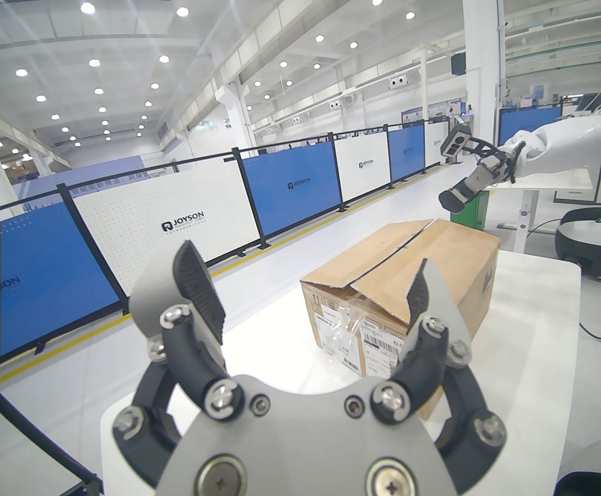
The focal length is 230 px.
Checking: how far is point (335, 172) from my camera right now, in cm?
It's about 319.5 centimeters away.
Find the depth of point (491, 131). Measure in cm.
Estimated at 442.6 centimeters.
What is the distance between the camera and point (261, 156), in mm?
2474 millimeters, roughly.
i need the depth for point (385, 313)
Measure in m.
About 0.296 meters from the camera.
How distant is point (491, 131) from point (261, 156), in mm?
Roughly 4964 millimeters in a straight line.
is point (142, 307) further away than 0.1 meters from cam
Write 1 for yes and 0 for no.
0
